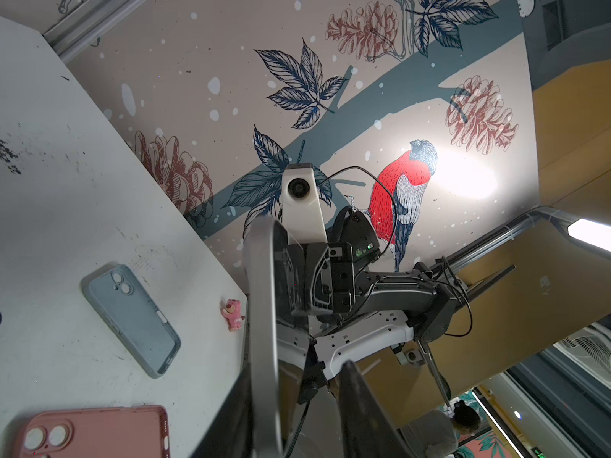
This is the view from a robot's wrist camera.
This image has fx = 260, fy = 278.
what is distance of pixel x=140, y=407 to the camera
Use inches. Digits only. 11.8
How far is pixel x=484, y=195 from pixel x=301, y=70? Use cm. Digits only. 64.8
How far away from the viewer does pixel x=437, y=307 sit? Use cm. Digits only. 46.7
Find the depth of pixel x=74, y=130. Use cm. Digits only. 42.7
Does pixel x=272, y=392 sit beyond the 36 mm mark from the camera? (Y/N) Y
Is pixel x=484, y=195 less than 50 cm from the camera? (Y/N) N
